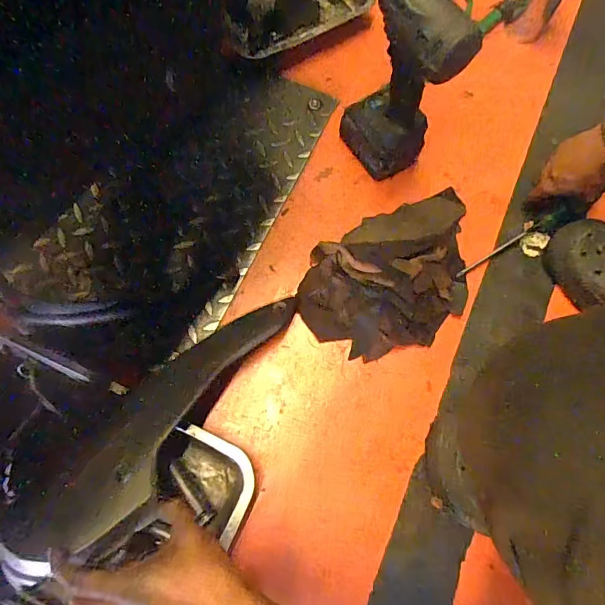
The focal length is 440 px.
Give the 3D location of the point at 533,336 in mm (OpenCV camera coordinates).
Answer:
(301, 44, 568)

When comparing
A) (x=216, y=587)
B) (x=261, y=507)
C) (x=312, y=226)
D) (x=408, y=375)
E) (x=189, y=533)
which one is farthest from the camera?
(x=312, y=226)

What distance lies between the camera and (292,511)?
51.0 centimetres

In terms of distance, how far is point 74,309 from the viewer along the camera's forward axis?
1.654 feet

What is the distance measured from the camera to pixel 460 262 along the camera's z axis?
1.972 feet

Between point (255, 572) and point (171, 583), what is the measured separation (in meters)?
0.154

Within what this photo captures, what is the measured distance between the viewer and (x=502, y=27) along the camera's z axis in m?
0.742

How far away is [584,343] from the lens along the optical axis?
541mm

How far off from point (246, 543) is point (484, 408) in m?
0.326

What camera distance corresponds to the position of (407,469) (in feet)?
1.734

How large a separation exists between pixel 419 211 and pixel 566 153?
191 mm

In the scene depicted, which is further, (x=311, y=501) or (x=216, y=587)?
(x=311, y=501)

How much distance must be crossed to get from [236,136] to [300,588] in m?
0.588

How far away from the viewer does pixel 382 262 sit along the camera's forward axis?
583 mm

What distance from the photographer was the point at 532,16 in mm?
711

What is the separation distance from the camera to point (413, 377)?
1.854ft

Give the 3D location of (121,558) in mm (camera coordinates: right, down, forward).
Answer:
(-164, 232, 391)

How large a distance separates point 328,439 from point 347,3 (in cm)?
71.8

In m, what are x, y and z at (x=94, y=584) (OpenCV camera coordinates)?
(-0.164, 0.223, 0.342)

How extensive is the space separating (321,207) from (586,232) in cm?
36.0

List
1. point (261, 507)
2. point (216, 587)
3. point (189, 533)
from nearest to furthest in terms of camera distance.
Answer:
point (216, 587), point (189, 533), point (261, 507)

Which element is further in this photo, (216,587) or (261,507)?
(261,507)

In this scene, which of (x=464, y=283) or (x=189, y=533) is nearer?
(x=189, y=533)
